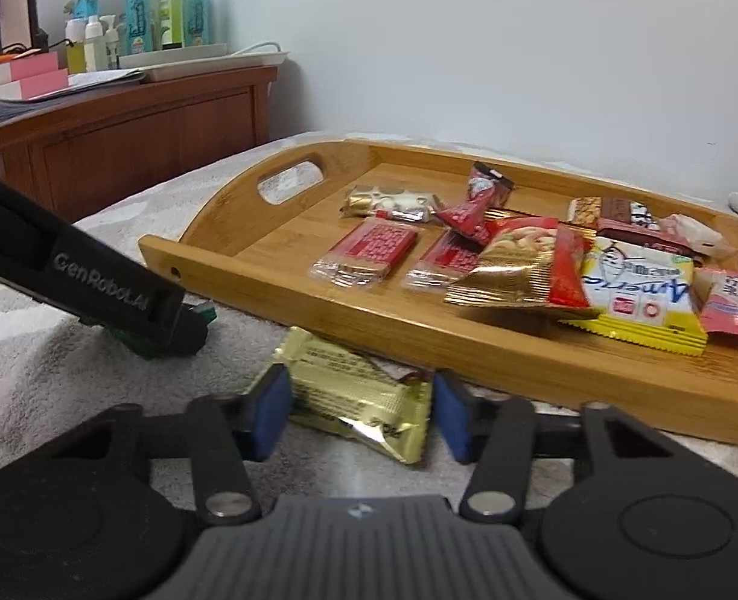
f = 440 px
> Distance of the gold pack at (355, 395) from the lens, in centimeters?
Around 15.3 cm.
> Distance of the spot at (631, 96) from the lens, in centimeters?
Around 51.3 cm.
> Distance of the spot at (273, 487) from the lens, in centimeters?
Around 14.4 cm.
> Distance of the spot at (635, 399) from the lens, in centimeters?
Around 14.5 cm.
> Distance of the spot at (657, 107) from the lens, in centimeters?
Around 50.2 cm.
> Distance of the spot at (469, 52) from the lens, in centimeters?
Around 58.4 cm.
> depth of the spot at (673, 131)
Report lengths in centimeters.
Around 50.6 cm.
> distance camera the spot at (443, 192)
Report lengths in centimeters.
Around 34.5 cm.
